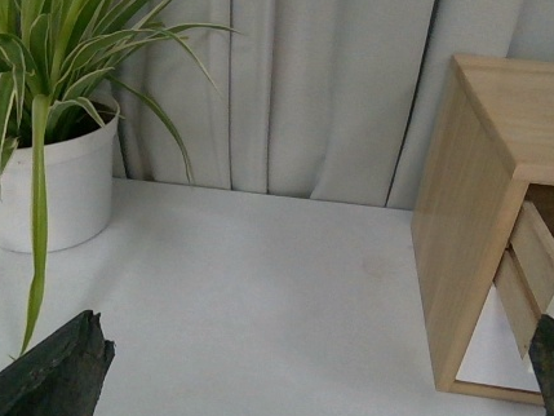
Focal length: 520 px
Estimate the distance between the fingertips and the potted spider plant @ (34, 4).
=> 16.5 in
